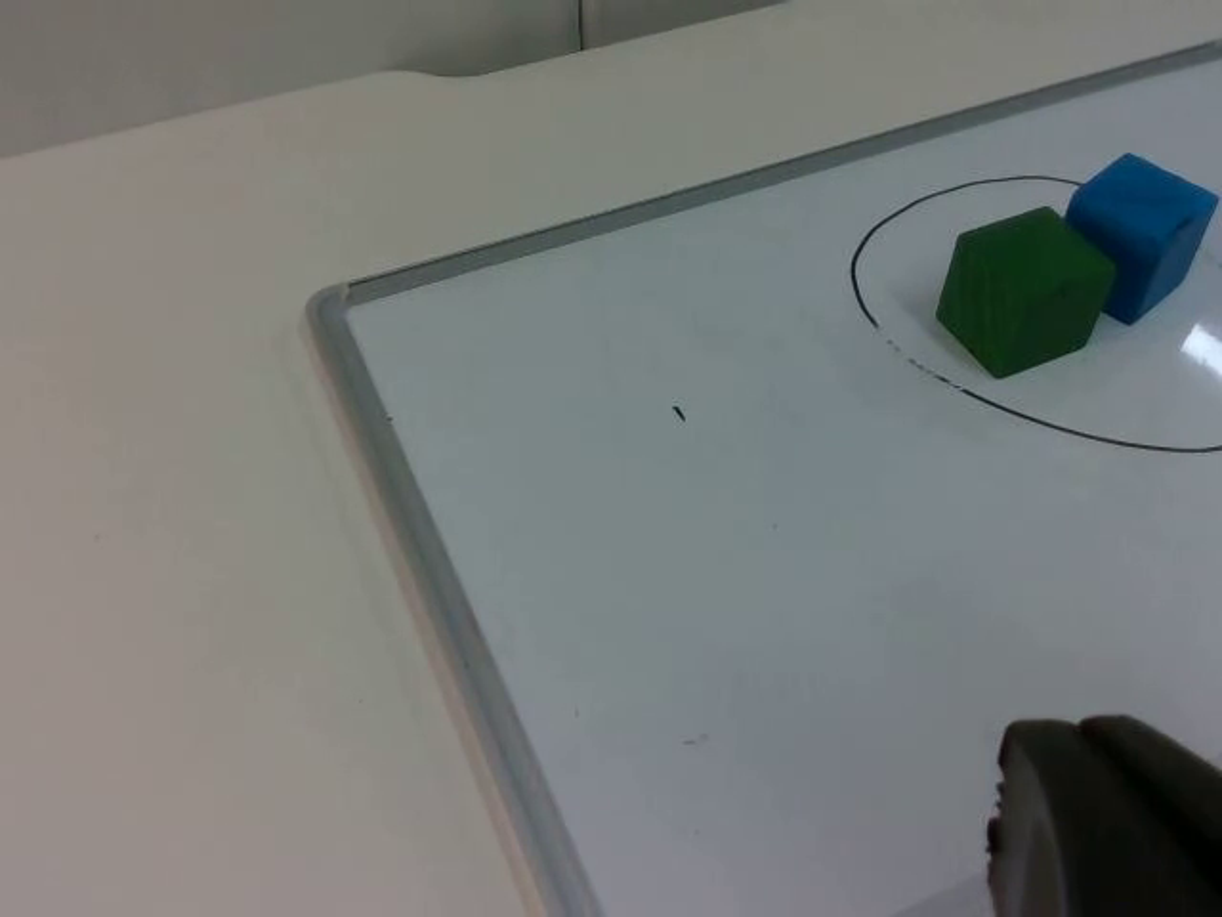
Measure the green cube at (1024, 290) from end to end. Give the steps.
Physical size: about 7.6 cm
Opposite edges: (967, 232), (1080, 346)
Size in the image = sqrt((1080 - 967)^2 + (346 - 232)^2) = 161 px
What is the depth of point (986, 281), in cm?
51.4
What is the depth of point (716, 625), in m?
0.449
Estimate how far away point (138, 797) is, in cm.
40.5
